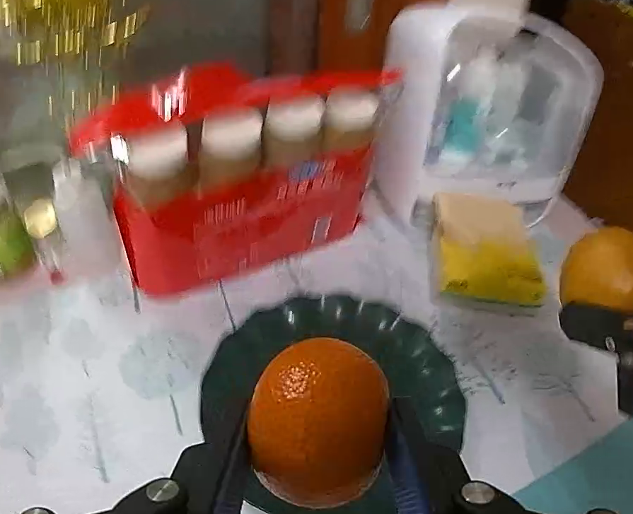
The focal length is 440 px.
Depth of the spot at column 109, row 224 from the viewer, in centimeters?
47.8cm

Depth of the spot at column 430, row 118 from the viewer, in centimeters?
43.7cm

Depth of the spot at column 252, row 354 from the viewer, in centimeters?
40.5cm

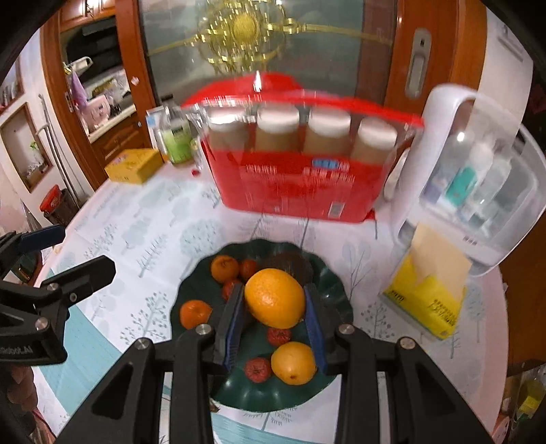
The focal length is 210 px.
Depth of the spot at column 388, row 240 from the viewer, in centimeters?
34.1cm

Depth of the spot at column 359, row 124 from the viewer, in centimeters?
22.8cm

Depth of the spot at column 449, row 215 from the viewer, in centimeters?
22.8cm

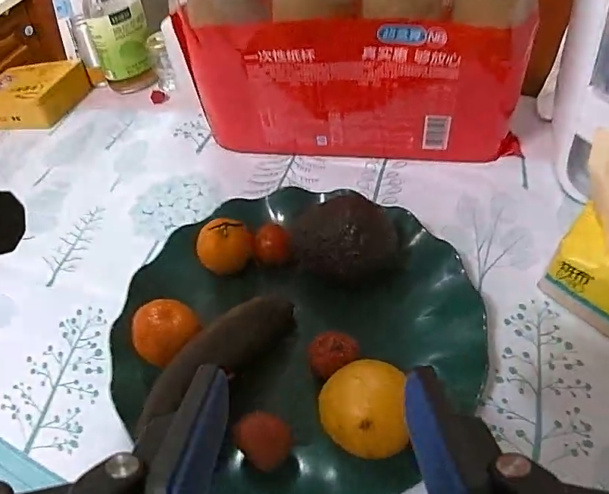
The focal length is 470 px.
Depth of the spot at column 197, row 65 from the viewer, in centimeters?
35.3cm

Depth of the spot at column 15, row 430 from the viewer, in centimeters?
26.9cm

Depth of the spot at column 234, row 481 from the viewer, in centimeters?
22.9cm

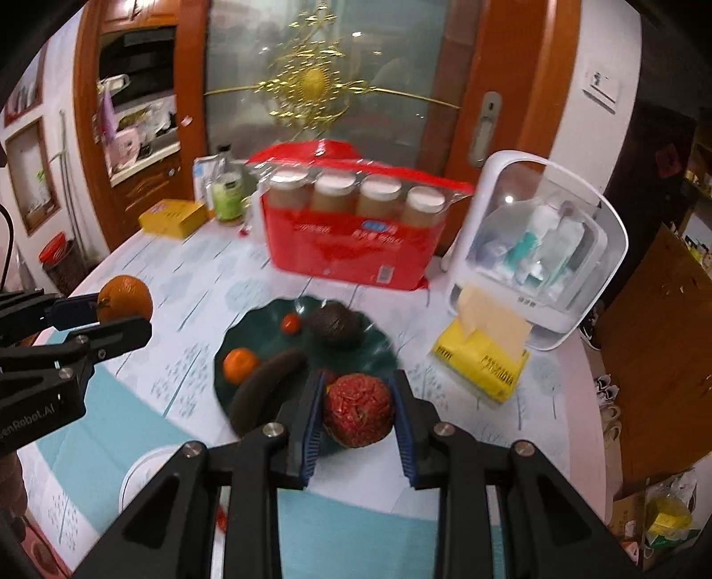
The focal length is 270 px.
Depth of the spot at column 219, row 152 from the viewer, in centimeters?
46.0cm

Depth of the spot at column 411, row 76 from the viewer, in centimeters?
38.0cm

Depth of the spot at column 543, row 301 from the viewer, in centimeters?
34.6cm

